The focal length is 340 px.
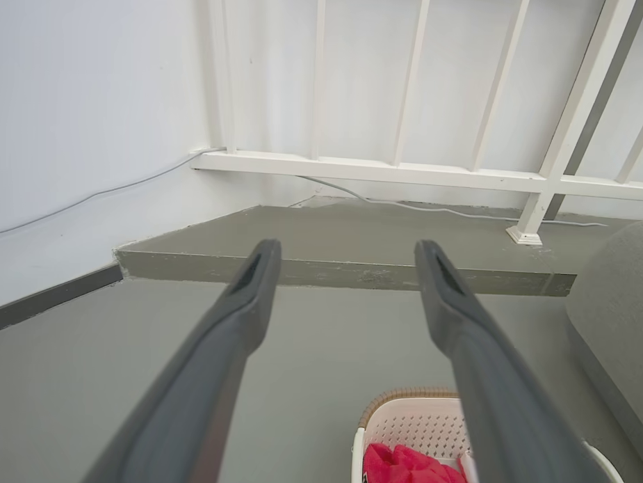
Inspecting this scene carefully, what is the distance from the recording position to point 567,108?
732 mm

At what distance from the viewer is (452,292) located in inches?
3.24

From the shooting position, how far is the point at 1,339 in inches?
25.01

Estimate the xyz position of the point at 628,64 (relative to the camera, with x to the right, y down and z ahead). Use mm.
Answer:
(799, -462, 800)

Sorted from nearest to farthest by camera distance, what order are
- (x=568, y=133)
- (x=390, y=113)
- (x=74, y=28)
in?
(x=74, y=28) → (x=568, y=133) → (x=390, y=113)

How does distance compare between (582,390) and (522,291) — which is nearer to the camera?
(582,390)

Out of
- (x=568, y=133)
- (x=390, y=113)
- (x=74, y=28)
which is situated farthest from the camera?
(x=390, y=113)

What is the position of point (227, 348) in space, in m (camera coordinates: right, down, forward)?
(-0.021, 0.024, 0.076)

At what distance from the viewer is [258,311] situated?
0.289 feet

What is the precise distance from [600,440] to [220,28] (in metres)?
0.995

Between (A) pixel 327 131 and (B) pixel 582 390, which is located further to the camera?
(A) pixel 327 131

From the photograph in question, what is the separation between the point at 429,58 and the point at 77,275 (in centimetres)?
98.1

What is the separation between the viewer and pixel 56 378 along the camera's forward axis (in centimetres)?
58.1

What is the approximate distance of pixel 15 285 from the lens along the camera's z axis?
2.118ft

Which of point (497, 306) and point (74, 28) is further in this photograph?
point (497, 306)

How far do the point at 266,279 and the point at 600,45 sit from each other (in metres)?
0.906

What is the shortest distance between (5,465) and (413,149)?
3.528 ft

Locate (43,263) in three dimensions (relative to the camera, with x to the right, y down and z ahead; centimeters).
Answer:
(-54.3, 4.3, 66.4)

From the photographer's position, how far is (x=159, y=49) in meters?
0.623

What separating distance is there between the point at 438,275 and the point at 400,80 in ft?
3.086

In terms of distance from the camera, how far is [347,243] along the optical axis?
2.745 ft

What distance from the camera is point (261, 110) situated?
83.4 cm

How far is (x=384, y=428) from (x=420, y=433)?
0.056m
